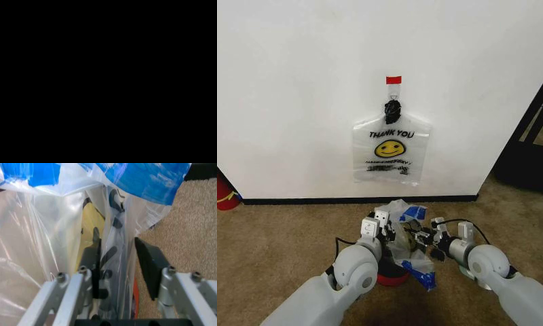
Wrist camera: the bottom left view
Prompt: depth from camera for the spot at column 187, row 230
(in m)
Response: ~0.309 metres.

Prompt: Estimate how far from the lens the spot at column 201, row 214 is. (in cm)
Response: ~30.5 centimetres.

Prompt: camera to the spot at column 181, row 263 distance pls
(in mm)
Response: ~291 millimetres.

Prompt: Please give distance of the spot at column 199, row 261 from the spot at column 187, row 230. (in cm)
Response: ~7.0 centimetres.

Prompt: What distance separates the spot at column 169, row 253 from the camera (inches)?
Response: ~12.3 inches.

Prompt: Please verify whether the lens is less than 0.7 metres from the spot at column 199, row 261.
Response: Yes.

